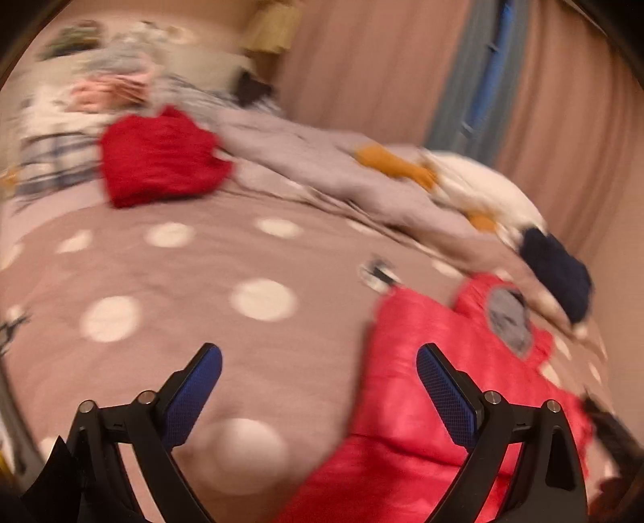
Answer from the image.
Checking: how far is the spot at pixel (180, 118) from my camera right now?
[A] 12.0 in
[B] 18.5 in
[B] 18.5 in
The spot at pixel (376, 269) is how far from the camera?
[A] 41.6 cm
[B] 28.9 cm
[A] 41.6 cm
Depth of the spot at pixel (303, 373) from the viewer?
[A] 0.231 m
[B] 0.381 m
[A] 0.231 m
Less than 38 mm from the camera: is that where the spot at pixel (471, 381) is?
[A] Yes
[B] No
[B] No
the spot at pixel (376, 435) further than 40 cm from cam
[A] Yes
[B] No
[B] No
